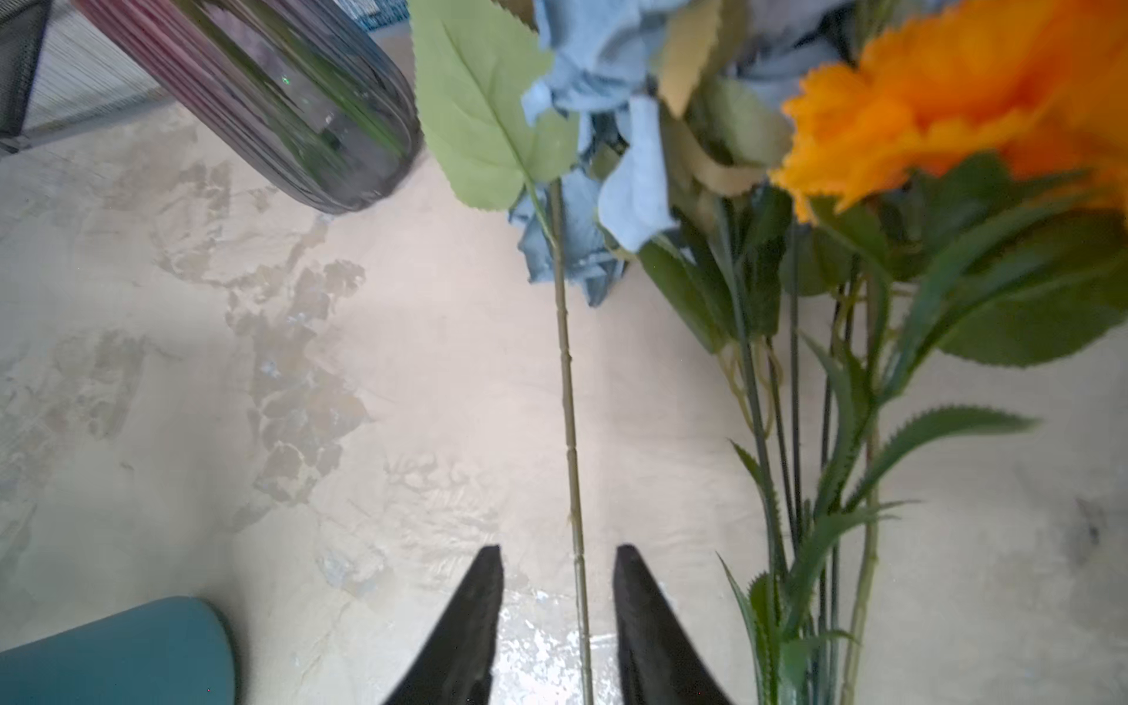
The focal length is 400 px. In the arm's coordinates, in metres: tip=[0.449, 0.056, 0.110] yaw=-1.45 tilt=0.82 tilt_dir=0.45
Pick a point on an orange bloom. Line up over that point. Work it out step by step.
Orange bloom: at (1004, 77)
Where the gripper would land: (619, 529)
Offset right in the picture ≈ 0.088 m
Offset up in the picture ≈ 0.079 m
Picture right, in the arm's axes = (cos(yaw), sin(yaw)) = (cos(-1.45), sin(-1.45)) = (0.121, -0.993)
Picture up, in the arm's axes = (-sin(yaw), cos(yaw)) = (0.993, 0.121)
Move = offset right × picture right + offset up × picture up = 0.088 × (0.121, -0.993) + 0.079 × (0.993, 0.121) = (0.089, -0.078) m
Goal = tip + move = (0.449, 0.056) + (0.089, -0.078) = (0.538, -0.022) m
Distance to move = √(0.089² + (-0.078)²) = 0.118 m
Lined up before the move (within 0.02 m)? 0.118 ≥ 0.02, so no
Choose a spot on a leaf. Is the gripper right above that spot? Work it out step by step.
Leaf: at (479, 60)
Where the gripper would land: (619, 529)
Offset right in the picture ≈ -0.030 m
Offset up in the picture ≈ 0.162 m
Picture right, in the arm's axes = (cos(yaw), sin(yaw)) = (cos(-1.45), sin(-1.45)) = (0.121, -0.993)
Picture up, in the arm's axes = (-sin(yaw), cos(yaw)) = (0.993, 0.121)
Move = offset right × picture right + offset up × picture up = -0.030 × (0.121, -0.993) + 0.162 × (0.993, 0.121) = (0.157, 0.049) m
Goal = tip + move = (0.449, 0.056) + (0.157, 0.049) = (0.606, 0.105) m
Distance to move = √(0.157² + 0.049²) = 0.164 m
Lined up (within 0.02 m)? 0.164 ≥ 0.02, so no
